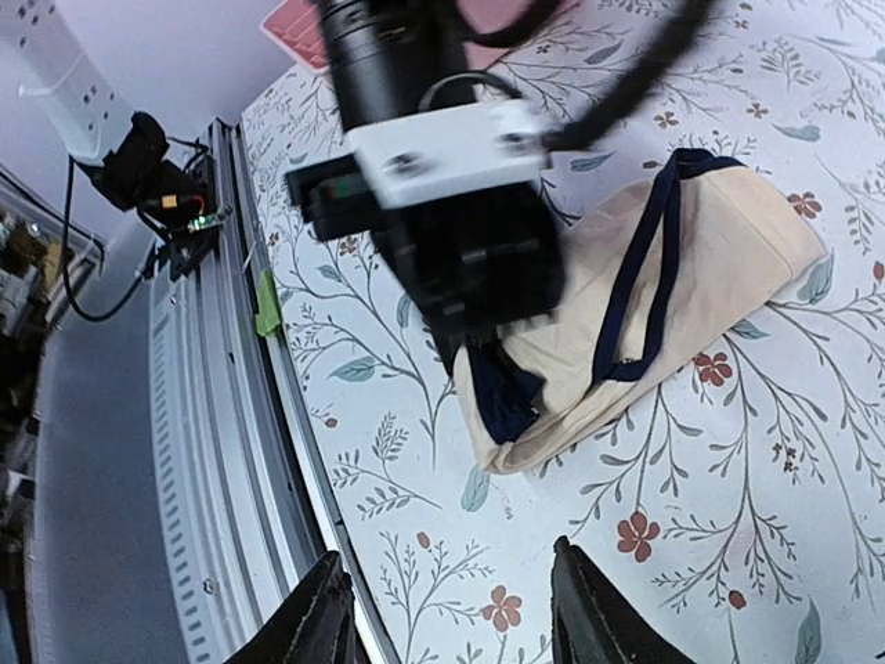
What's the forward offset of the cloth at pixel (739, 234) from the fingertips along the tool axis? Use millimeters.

about 122 millimeters

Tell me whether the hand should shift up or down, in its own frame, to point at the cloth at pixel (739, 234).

up

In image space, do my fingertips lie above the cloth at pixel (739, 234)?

no

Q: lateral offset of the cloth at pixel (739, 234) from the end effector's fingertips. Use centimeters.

right 13.4 centimeters

